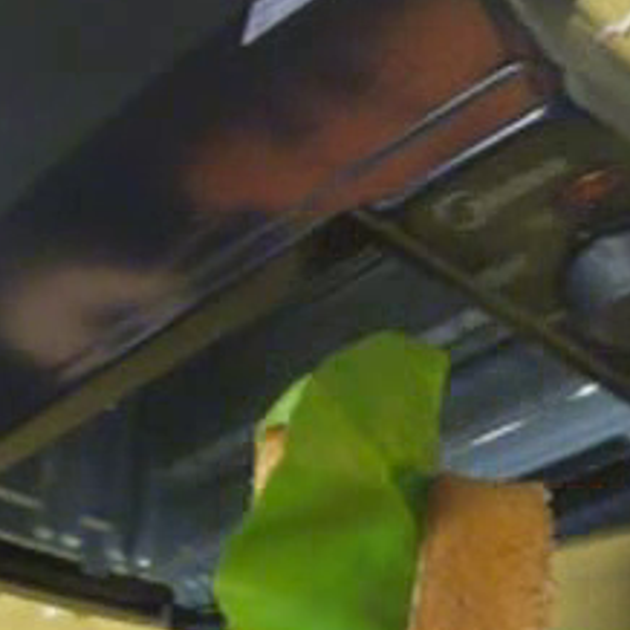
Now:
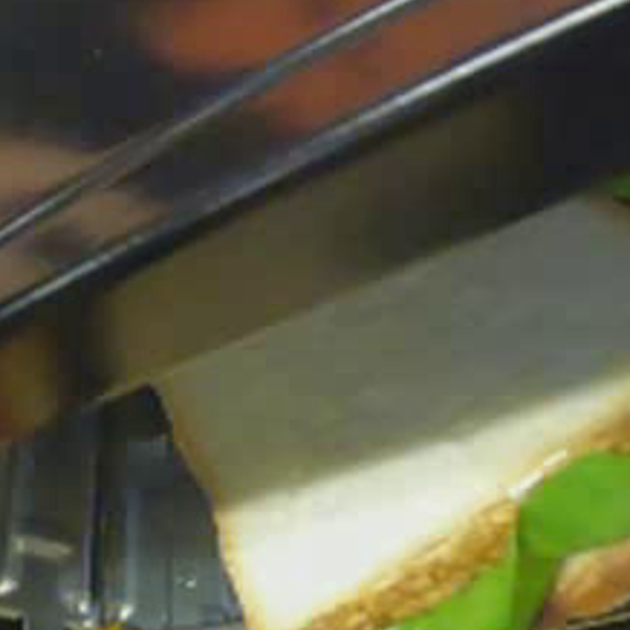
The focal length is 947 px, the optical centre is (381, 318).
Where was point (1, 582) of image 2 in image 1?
[72, 540]
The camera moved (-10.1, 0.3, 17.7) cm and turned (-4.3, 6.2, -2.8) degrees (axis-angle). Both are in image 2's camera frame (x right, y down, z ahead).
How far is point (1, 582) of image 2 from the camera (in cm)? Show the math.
In image 1: (72, 540)
Lens distortion: too large to triangulate
Depth ≈ 22.5 cm
